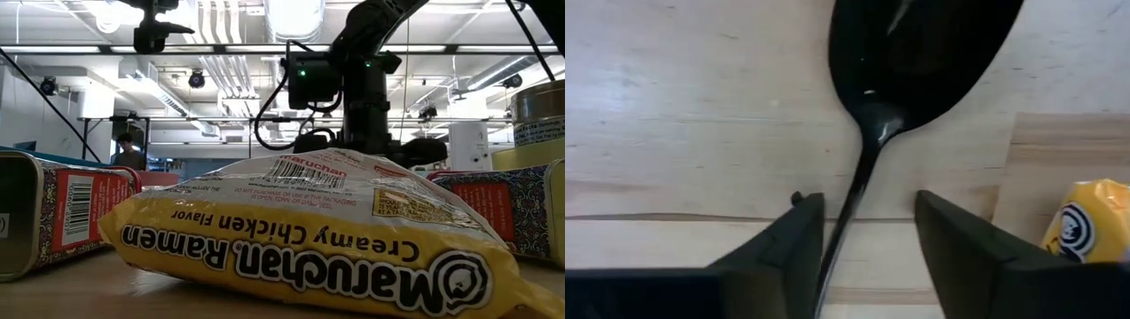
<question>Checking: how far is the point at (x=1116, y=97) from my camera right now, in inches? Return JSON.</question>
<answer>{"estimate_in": 3.3}</answer>
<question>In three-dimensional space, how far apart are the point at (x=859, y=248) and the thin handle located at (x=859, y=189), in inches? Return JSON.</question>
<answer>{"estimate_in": 0.9}</answer>
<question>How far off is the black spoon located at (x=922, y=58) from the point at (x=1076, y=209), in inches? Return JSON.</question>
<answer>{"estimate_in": 2.7}</answer>
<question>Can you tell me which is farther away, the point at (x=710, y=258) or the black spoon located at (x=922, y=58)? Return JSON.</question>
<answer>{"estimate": "point at (x=710, y=258)"}</answer>
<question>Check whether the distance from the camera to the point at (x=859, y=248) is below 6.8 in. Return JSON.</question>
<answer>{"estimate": true}</answer>
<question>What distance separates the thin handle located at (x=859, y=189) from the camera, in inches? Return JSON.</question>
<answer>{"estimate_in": 3.6}</answer>
